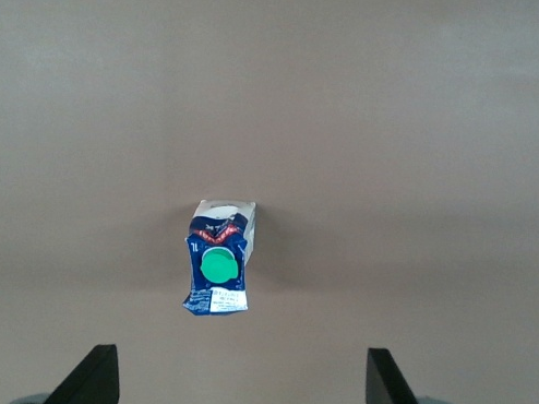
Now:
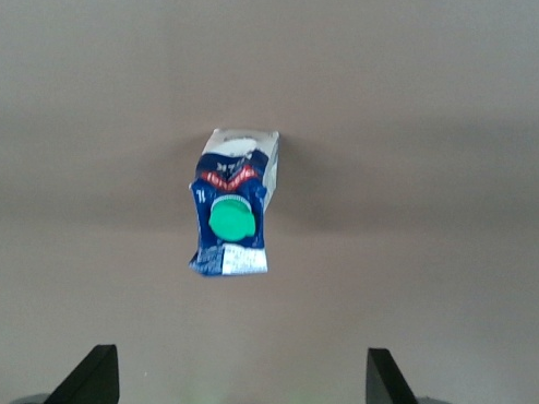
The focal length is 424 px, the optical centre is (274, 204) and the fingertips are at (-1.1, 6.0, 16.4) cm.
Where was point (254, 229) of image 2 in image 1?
[237, 273]
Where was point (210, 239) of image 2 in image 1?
[200, 282]
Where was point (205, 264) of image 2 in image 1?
[196, 304]
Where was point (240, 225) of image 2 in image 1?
[226, 270]
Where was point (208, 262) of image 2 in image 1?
[199, 302]
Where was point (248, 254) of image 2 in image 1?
[231, 295]
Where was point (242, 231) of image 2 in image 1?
[227, 275]
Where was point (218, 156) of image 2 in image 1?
[207, 219]
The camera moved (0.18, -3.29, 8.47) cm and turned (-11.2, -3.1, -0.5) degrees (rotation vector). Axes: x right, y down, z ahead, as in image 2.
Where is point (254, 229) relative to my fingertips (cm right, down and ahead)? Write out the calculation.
Match in image 1: (237, 273)
Lens distortion: small
With the camera's turn undone = (237, 273) rotated by (11.2, 3.1, 0.5) degrees = (260, 189)
Disparity in y = 189 - 229 = -40 px
Pixels from centre = 189 - 204 = -15 px
Depth = (focal length * move down - pixels from centre * move ahead) / disparity = (424 * (-3.29) - (-15) * 8.47) / (-40) = (-1394.96 - (-127.05)) / (-40) = -1267.91 / (-40) = 31.7 cm
Right of the camera = (x - centre x) * depth / focal length = (254 - 274) * 31.7 / 424 = -1.5 cm
Down from the camera = (y - centre y) * depth / focal length = (229 - 204) * 31.7 / 424 = 1.9 cm
Offset = (right, down, depth) - fingertips = (-1.5, 1.9, 31.7) - (-1.1, 6.0, 16.4) = (-0.4, -4.1, 15.3) cm
Between the fingers? no
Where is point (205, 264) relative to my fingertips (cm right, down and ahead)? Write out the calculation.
Match in image 1: (196, 304)
Lens distortion: small
With the camera's turn undone = (196, 304) rotated by (11.2, 3.1, 0.5) degrees = (221, 218)
Disparity in y = 218 - 264 = -46 px
Pixels from centre = 218 - 204 = 14 px
Depth = (focal length * move down - pixels from centre * move ahead) / disparity = (424 * (-3.29) - 14 * 8.47) / (-46) = (-1394.96 - 118.58) / (-46) = -1513.54 / (-46) = 32.9 cm
Right of the camera = (x - centre x) * depth / focal length = (205 - 274) * 32.9 / 424 = -5.4 cm
Down from the camera = (y - centre y) * depth / focal length = (264 - 204) * 32.9 / 424 = 4.7 cm
Offset = (right, down, depth) - fingertips = (-5.4, 4.7, 32.9) - (-1.1, 6.0, 16.4) = (-4.3, -1.3, 16.5) cm
Between the fingers? no
